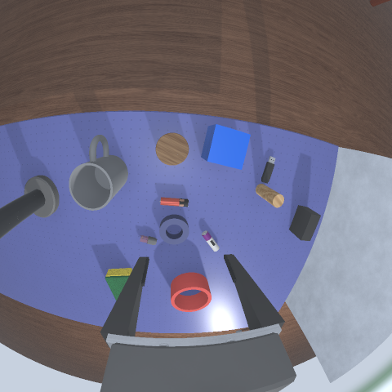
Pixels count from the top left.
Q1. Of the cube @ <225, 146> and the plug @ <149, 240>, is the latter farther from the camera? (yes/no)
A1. Yes

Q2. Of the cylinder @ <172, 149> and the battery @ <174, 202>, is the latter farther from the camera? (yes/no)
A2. Yes

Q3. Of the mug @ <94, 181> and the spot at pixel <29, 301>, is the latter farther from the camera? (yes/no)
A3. Yes

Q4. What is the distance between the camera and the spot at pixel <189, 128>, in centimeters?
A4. Roughly 30.3 cm

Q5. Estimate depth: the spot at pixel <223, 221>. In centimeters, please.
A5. Roughly 36.8 cm

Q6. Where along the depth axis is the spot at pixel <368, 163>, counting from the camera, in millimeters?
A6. Roughly 349 mm

